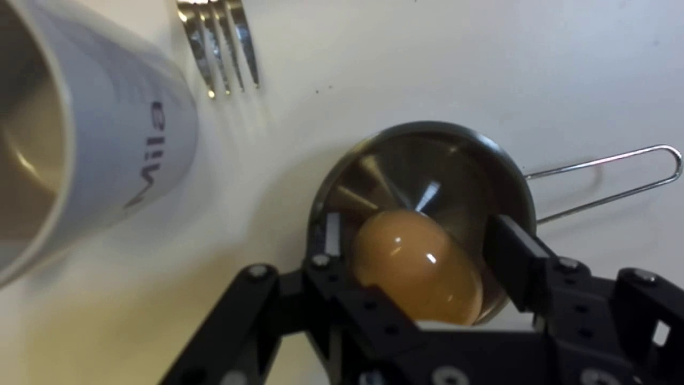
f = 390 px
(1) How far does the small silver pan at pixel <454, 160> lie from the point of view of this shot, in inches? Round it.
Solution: It's about 7 in away.
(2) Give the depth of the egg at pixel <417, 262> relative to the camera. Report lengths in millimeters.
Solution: The depth is 162 mm.
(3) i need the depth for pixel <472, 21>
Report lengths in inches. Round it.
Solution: It's about 7 in away.
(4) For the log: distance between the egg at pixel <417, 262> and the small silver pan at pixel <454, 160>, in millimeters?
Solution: It comes to 57 mm.
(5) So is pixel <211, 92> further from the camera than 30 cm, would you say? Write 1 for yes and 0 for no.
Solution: 0
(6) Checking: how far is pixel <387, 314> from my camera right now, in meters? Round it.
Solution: It's roughly 0.09 m from the lens.
